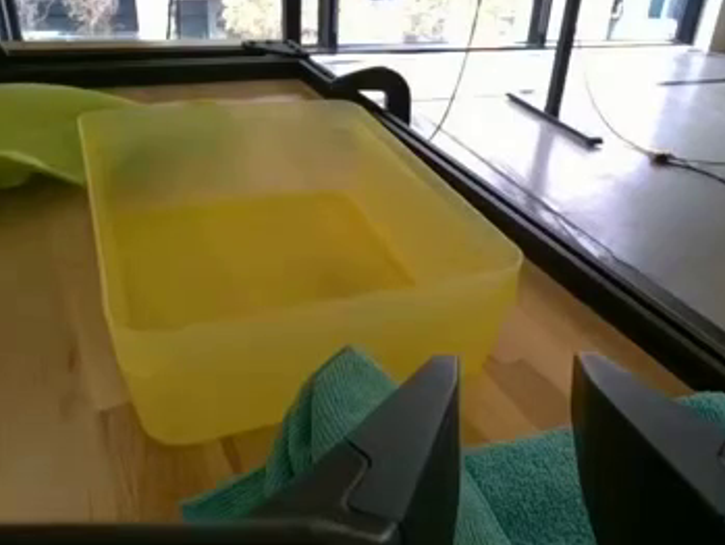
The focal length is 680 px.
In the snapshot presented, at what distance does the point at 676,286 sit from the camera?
2189mm

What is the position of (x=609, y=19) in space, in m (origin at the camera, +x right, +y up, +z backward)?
(1.894, 1.935, -4.946)

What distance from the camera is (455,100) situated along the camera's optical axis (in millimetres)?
3770

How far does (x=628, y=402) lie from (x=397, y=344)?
9.03 inches

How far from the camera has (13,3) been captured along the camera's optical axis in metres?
3.309

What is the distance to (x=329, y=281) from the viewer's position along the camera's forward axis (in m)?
0.415

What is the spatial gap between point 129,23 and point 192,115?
3.477m

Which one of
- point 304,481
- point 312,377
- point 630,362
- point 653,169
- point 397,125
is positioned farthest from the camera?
point 653,169

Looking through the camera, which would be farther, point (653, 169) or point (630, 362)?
point (653, 169)

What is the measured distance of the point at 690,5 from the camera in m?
5.311

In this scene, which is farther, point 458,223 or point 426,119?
point 426,119

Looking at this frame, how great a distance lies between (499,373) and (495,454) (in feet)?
0.273

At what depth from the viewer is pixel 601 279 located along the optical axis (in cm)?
39.6

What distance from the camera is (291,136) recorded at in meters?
0.506

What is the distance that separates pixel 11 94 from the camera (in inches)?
20.91

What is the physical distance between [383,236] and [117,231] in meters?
0.169

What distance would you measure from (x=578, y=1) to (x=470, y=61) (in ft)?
4.346

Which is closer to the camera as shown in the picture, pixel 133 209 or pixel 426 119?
pixel 133 209

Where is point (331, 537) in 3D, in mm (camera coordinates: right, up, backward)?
(-2, -14, -36)

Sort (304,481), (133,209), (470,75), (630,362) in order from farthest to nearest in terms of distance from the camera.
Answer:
1. (470,75)
2. (133,209)
3. (630,362)
4. (304,481)

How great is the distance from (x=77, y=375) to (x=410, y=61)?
427.6 cm

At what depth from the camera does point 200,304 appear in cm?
38.6

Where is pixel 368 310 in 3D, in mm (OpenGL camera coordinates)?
(4, -16, -290)
